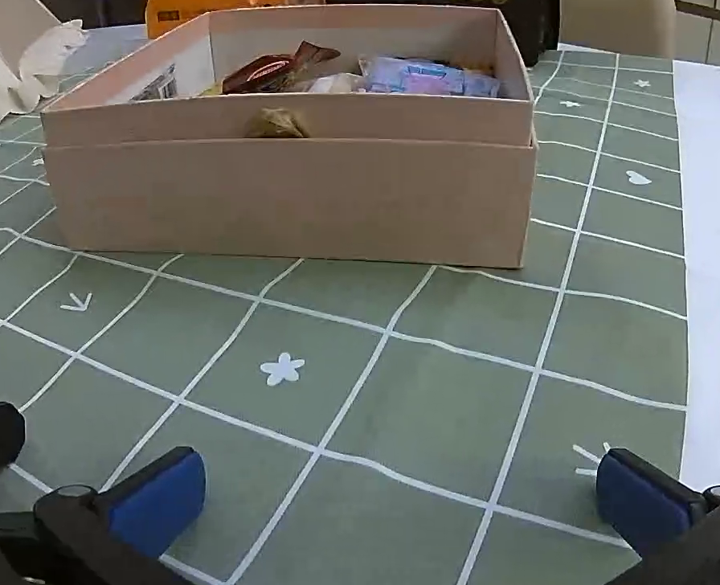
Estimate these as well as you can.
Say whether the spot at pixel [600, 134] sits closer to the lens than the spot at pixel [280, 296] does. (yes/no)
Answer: No.
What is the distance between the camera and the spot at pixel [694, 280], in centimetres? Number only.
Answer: 21.6
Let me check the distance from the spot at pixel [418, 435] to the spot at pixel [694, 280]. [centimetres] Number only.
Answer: 13.7
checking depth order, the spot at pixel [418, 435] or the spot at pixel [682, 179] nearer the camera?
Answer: spot at pixel [418, 435]
